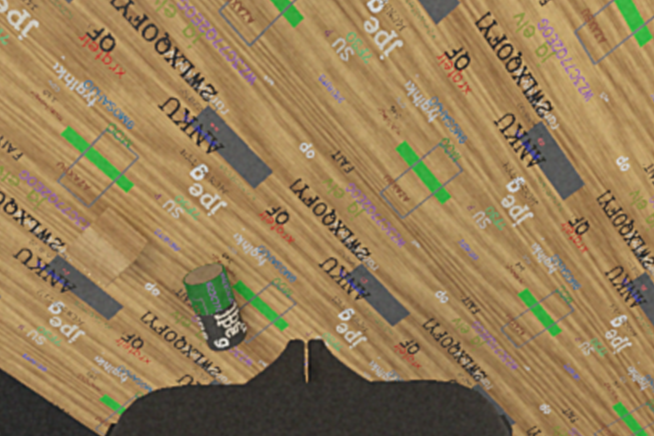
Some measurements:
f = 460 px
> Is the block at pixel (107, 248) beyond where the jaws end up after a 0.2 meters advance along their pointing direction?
No.
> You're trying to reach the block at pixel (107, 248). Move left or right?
left
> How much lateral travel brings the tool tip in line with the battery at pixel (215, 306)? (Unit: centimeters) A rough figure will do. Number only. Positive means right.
-7
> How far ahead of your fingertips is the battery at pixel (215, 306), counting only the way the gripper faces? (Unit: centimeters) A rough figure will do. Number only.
16
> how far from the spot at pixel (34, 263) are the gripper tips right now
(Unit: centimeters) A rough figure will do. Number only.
29
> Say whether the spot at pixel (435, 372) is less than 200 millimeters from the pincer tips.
No.
